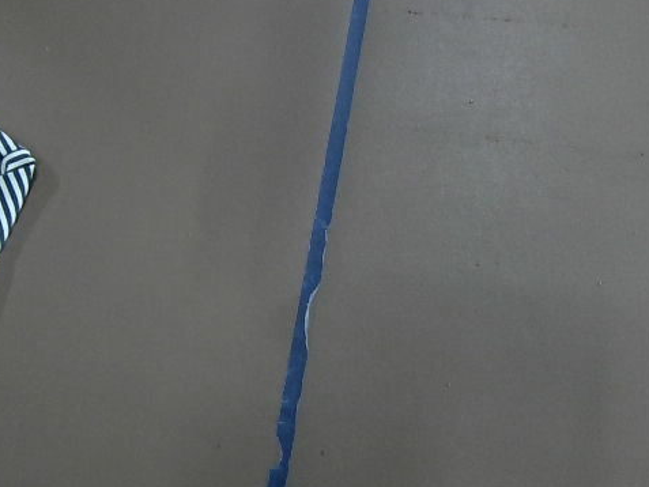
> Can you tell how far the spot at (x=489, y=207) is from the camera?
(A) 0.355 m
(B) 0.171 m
(A)
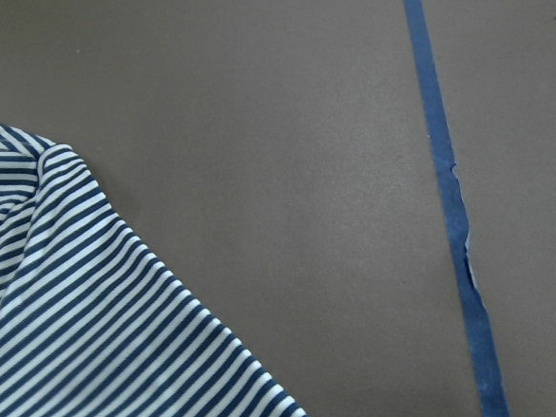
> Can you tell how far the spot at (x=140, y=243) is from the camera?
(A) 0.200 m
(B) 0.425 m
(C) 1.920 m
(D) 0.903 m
(A)
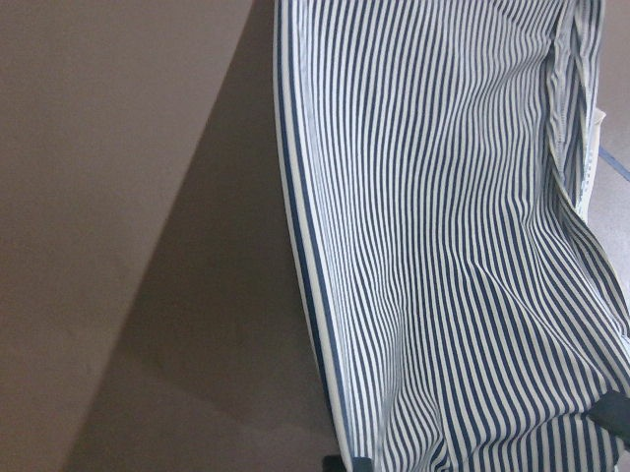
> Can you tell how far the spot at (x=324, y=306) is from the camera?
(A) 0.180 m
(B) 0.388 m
(A)
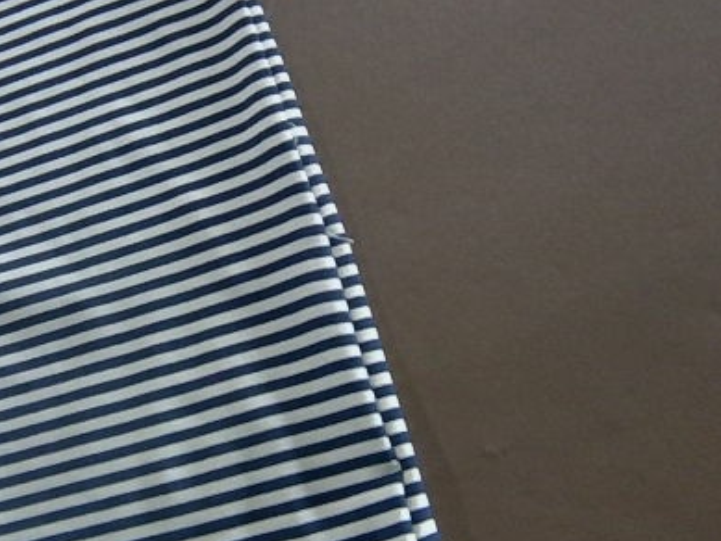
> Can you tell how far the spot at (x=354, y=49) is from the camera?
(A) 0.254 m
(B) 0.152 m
(A)
